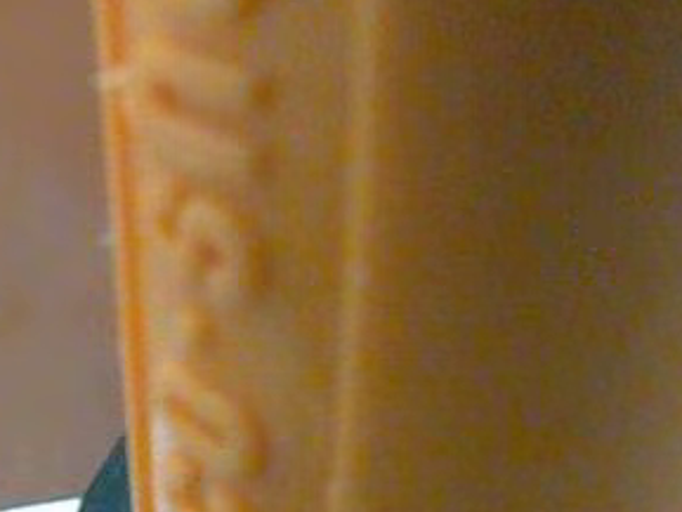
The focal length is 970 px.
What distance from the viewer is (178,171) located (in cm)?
5.6

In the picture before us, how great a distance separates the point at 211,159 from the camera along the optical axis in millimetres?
55

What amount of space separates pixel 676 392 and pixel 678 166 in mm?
14

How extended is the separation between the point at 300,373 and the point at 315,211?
0.010 metres

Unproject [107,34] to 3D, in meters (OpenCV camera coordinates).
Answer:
(-0.014, -0.013, 0.057)

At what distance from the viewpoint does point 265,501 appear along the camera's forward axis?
6.1cm

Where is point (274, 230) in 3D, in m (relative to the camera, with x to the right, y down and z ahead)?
(-0.004, -0.001, 0.055)

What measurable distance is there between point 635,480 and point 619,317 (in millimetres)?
11

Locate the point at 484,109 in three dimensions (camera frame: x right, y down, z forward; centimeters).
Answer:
(0.7, -0.7, 4.8)

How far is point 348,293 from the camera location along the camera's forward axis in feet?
0.177

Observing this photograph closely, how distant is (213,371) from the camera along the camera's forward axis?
2.37 inches

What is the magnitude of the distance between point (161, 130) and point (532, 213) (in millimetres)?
22

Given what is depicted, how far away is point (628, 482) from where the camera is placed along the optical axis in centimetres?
5.7

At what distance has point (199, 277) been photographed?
58mm

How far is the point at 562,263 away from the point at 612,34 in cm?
1.2

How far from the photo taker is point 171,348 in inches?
2.42

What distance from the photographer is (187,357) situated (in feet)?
0.200
